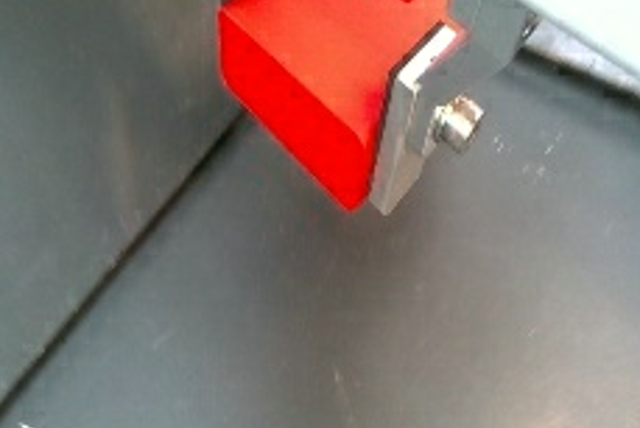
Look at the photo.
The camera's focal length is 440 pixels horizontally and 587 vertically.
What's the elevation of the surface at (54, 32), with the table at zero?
5.6 cm
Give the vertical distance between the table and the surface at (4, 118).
4.9 cm
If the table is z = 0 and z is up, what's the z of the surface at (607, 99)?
0.0 cm
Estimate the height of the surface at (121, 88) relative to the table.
3.7 cm
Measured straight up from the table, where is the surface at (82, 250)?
1.6 cm
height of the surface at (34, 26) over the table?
5.9 cm
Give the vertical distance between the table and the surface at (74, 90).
4.4 cm
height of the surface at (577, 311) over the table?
0.0 cm
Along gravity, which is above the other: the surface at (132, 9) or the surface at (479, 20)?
the surface at (479, 20)
